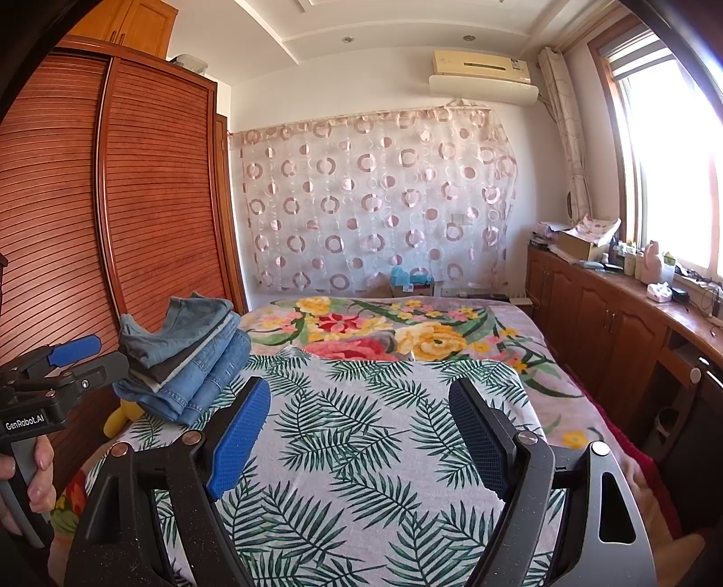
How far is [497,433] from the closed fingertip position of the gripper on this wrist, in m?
0.066

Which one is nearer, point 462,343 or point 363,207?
point 462,343

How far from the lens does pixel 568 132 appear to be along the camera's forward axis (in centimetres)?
134.4

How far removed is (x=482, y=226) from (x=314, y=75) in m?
1.888

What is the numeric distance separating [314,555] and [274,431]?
0.210m

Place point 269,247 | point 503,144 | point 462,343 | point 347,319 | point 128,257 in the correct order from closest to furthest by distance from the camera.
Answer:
1. point 128,257
2. point 462,343
3. point 347,319
4. point 503,144
5. point 269,247

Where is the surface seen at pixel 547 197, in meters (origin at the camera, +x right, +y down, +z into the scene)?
(1.579, -0.978, 1.845)

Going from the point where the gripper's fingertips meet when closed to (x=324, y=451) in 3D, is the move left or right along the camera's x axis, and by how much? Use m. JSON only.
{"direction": "left", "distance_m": 0.045}

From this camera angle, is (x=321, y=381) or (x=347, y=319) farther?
(x=347, y=319)

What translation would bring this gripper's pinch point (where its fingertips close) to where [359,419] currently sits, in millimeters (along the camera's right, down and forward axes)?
(4, 120, 288)

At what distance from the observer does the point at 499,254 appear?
2.088 metres

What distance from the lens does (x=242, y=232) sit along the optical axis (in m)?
2.356

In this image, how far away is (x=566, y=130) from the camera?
1.358 meters

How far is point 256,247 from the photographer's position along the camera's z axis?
238.5 cm

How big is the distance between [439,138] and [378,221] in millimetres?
841

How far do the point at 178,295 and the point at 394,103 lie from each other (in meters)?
2.024

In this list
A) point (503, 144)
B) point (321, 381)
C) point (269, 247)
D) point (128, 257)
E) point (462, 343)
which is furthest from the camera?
point (269, 247)

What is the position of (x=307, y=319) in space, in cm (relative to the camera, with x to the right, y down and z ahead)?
(-24.9, 1.3, 144.3)

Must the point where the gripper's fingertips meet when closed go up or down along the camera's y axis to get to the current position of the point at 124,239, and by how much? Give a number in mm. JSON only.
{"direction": "up", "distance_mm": 299}

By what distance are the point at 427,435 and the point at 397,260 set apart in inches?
78.67

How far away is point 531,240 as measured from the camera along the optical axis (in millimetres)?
1990

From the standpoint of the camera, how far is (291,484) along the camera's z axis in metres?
0.307

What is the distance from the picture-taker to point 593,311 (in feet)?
4.086

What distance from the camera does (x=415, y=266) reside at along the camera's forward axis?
2256 mm

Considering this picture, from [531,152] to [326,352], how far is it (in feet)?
7.242

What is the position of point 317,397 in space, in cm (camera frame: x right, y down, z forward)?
(-6.6, 13.8, 47.6)

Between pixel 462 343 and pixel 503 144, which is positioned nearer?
pixel 462 343
